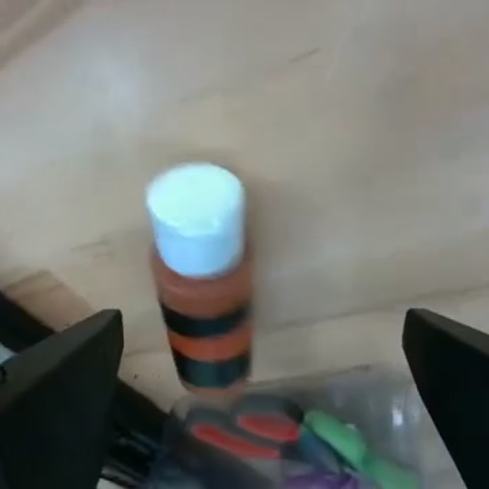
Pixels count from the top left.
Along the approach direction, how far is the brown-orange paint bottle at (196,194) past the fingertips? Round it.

3 cm.

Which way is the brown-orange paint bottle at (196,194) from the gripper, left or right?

Left.

